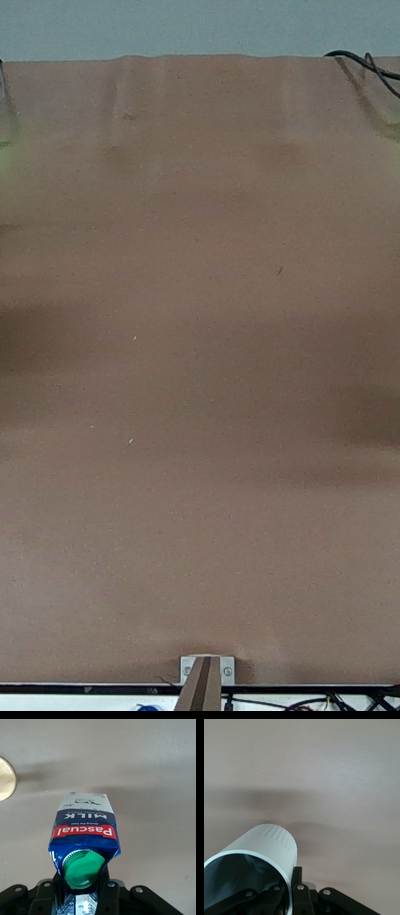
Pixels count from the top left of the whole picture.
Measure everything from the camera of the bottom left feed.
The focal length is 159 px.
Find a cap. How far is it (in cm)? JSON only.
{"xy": [84, 871], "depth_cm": 11.8}
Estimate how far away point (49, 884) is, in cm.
11.8
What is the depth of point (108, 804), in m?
0.185
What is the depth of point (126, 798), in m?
0.457
